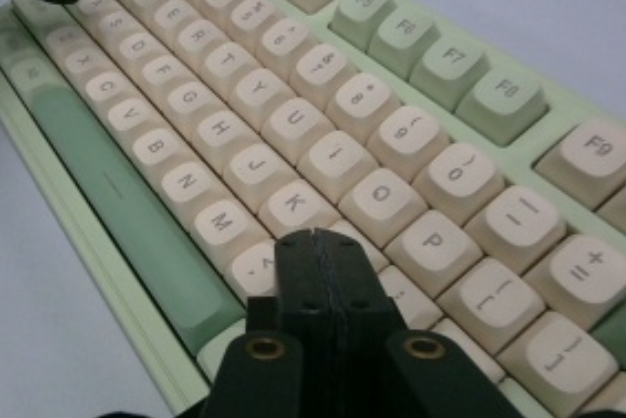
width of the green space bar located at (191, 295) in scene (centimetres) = 1.7
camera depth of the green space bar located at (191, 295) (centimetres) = 12.8
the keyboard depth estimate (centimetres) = 16.2
